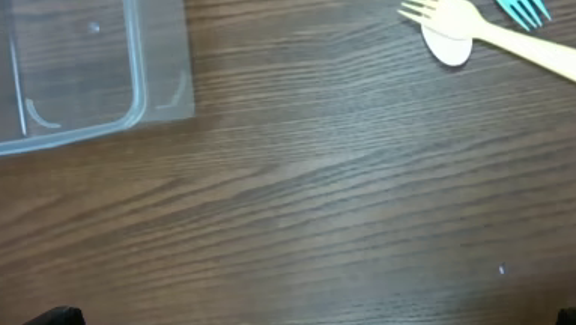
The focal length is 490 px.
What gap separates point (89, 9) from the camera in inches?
16.01

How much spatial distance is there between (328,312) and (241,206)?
10.3 centimetres

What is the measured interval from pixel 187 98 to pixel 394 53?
157mm

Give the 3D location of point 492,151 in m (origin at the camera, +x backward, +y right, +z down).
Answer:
(-0.330, 0.142, -0.008)

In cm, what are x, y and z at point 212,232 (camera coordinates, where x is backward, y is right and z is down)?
(-38.6, -5.8, 5.5)

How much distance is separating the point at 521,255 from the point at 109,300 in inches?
12.71

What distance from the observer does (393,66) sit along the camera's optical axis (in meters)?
0.35

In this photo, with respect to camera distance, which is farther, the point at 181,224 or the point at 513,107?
the point at 181,224

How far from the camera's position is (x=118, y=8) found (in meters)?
0.40

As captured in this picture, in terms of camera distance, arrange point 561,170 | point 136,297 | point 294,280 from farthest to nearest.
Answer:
point 136,297
point 294,280
point 561,170

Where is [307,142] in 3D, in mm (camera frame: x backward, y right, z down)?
(-364, 15, -15)

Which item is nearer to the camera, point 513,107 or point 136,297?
point 513,107

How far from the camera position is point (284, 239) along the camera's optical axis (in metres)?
0.37

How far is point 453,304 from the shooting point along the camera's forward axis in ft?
1.12

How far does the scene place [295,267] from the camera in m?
0.37

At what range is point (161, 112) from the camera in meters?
0.33

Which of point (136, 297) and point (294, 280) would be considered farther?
point (136, 297)

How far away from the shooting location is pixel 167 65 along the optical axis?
0.33 metres

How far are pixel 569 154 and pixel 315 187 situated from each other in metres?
0.18

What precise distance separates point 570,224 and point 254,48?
0.840 ft

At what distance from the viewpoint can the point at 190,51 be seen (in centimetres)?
38.5

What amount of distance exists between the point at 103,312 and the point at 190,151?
0.16 metres

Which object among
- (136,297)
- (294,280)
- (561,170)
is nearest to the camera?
(561,170)
